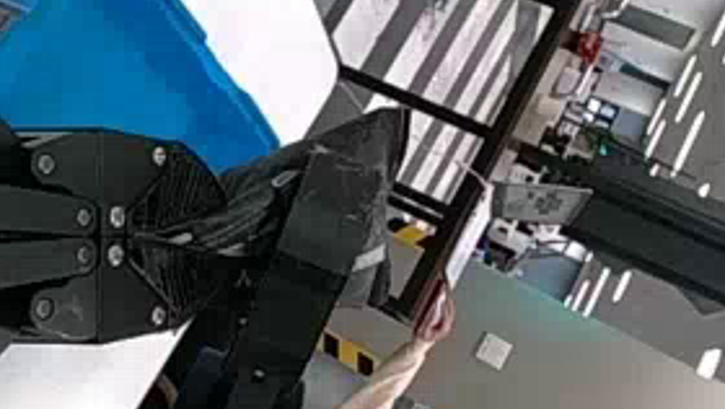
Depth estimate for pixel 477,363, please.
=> 2.447 metres.
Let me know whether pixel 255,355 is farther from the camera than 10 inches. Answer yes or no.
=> No.
